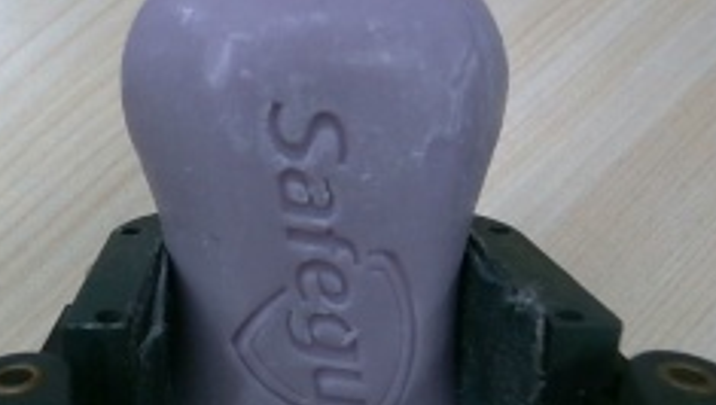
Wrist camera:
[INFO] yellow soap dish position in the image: can't see any yellow soap dish
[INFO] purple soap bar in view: yes
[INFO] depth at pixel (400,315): 74mm
